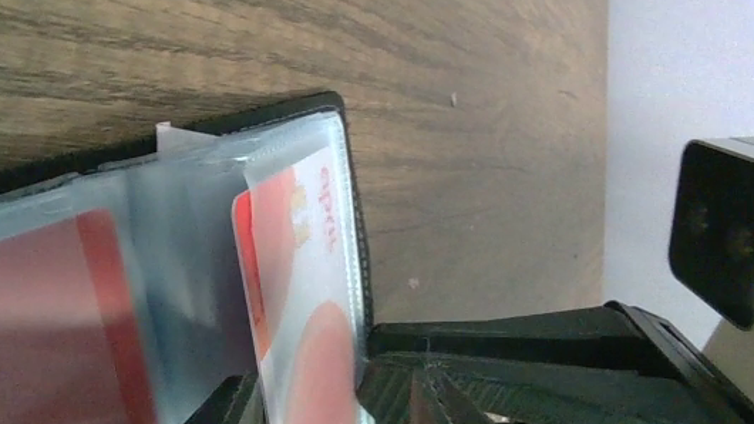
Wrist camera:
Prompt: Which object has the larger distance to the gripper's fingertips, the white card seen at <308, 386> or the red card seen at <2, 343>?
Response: the red card

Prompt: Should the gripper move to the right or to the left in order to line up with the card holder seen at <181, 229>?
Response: left

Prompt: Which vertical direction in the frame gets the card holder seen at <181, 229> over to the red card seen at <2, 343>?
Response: down

